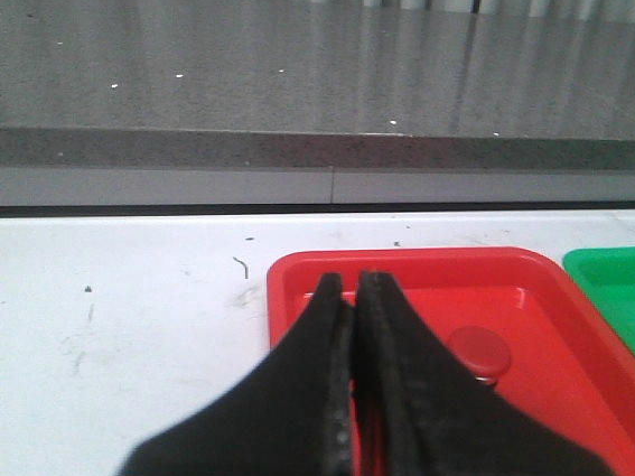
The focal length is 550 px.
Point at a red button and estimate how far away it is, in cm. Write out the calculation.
Pixel: (482, 348)
Edge pixels: (460, 328), (504, 372)
Size in pixels = √((504 − 460)² + (372 − 328)²) = 62 px
True size ≈ 3.6 cm
Depth = focal length × true size ÷ size in pixels = 550 × 3.6 ÷ 62 = 31.9 cm
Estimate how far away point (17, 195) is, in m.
0.540
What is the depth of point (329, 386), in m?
0.076
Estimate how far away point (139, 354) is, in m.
0.406
